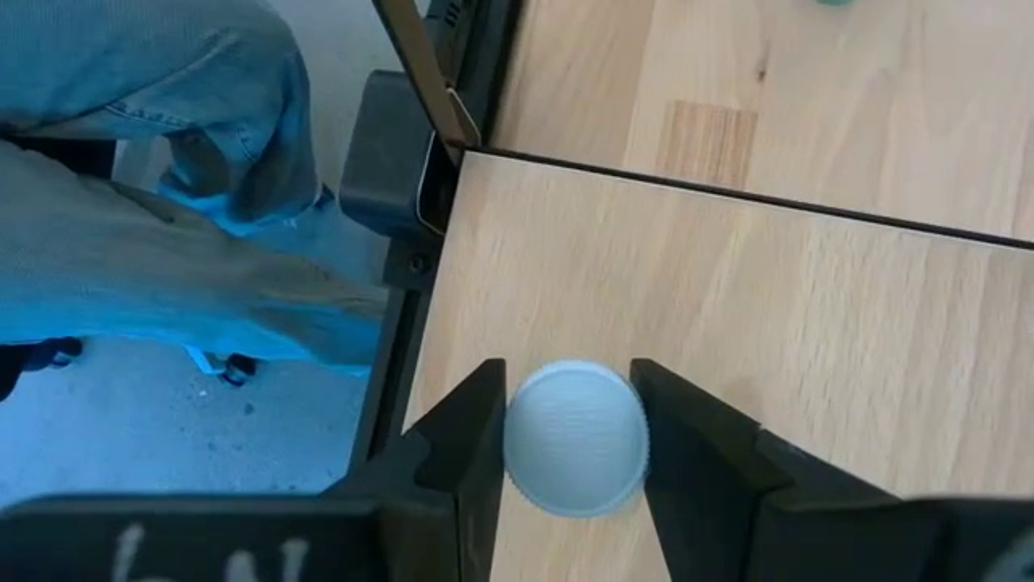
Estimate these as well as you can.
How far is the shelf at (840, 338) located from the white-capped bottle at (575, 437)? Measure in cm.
about 10 cm
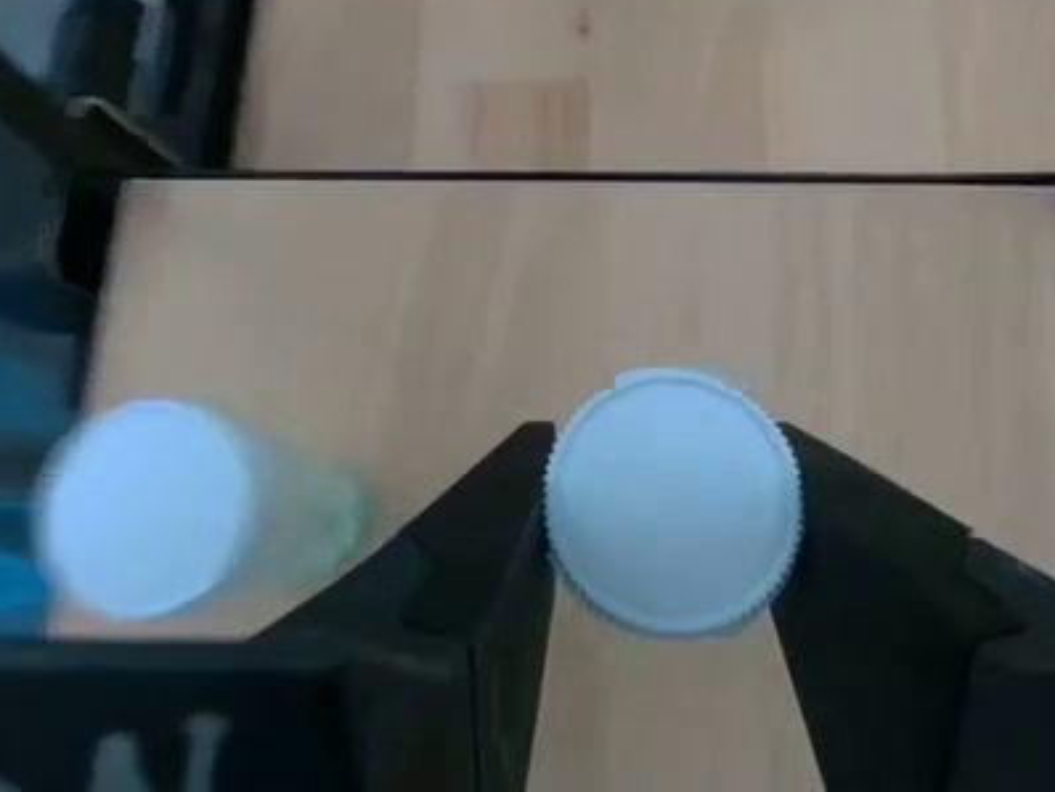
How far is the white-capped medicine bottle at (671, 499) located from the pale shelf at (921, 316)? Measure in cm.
about 10 cm
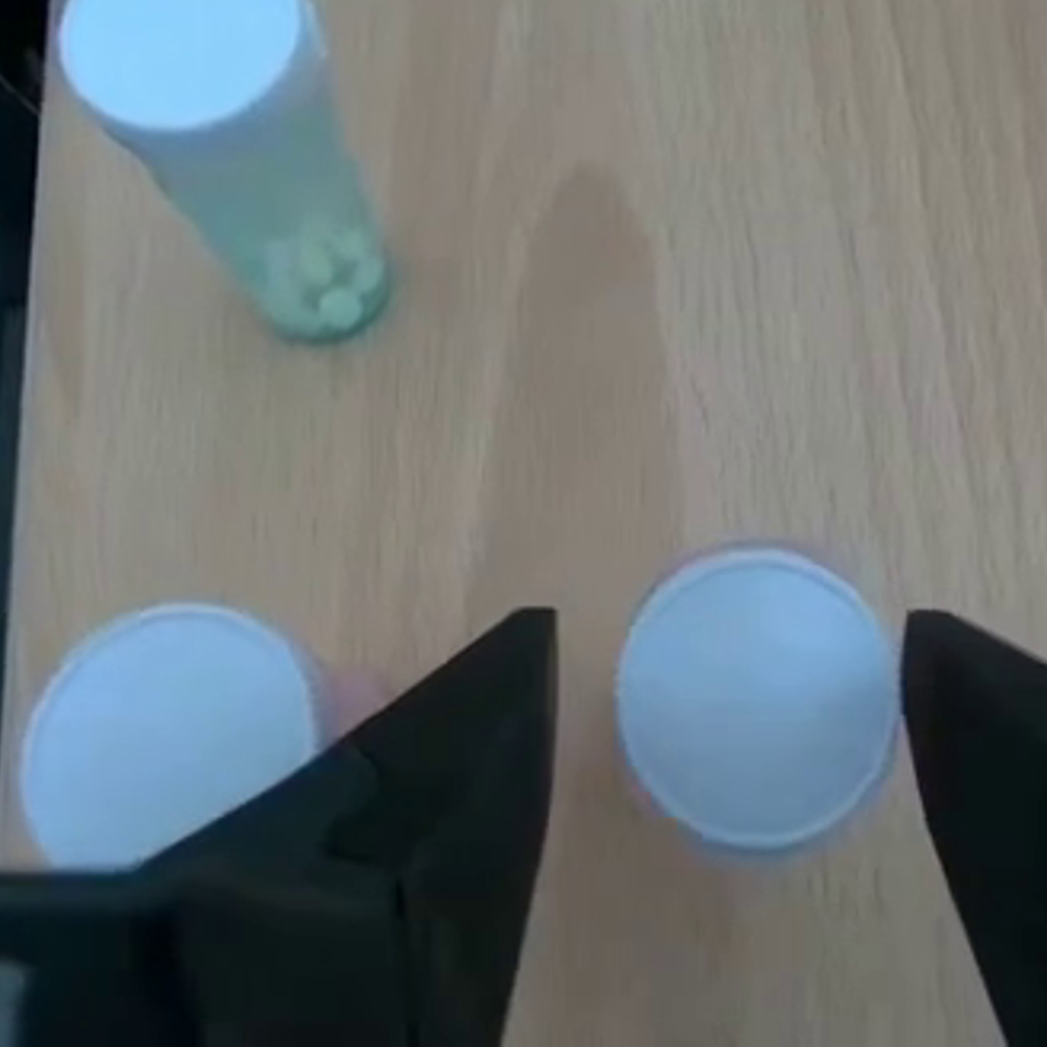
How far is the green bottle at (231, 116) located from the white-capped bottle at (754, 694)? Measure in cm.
about 8 cm
